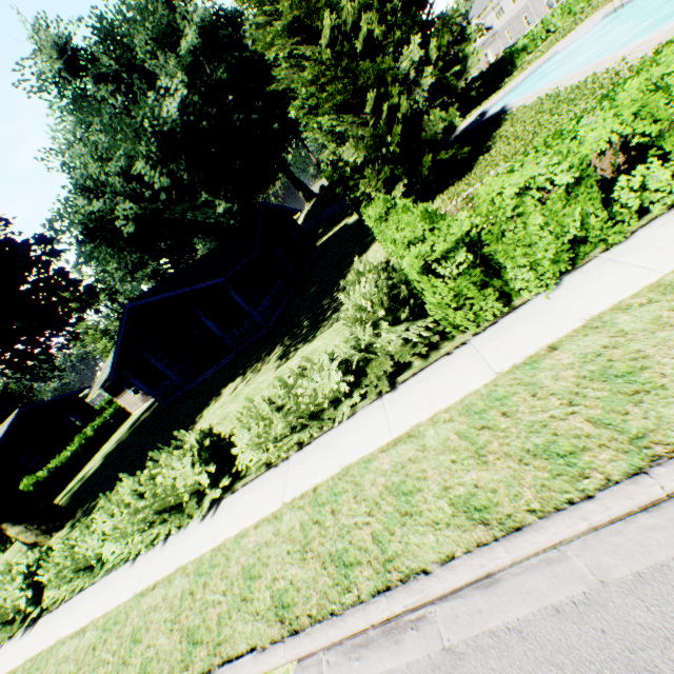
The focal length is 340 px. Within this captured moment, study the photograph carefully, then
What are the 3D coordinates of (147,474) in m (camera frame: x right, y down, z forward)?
(-4.58, 3.33, 8.17)

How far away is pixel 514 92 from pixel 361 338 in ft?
106

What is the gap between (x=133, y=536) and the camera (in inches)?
319

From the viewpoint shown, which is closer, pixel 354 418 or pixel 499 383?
pixel 499 383

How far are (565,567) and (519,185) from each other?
4399 millimetres

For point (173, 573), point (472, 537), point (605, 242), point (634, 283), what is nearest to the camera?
point (472, 537)

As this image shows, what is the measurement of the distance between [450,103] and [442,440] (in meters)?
46.6

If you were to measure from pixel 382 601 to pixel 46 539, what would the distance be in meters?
19.4

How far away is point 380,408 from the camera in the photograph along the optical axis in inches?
231

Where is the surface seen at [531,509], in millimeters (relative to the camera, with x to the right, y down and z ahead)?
(1786, 1583, 3098)

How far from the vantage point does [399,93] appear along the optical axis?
13.2m

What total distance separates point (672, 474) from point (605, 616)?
118 centimetres

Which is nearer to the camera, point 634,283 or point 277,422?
point 634,283

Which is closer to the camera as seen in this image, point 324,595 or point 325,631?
point 325,631

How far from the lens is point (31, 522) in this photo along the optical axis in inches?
599

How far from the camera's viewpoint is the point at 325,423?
20.9ft

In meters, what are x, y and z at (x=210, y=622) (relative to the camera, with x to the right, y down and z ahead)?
(-1.78, 4.00, 4.72)

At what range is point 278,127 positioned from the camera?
28.0 m

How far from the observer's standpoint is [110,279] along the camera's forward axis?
136 ft

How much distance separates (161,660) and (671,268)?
852 centimetres

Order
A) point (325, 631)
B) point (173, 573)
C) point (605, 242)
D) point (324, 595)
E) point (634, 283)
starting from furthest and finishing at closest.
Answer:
point (173, 573)
point (605, 242)
point (634, 283)
point (324, 595)
point (325, 631)

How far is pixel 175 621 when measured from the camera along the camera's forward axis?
5.23 meters

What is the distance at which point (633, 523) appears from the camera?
265 centimetres
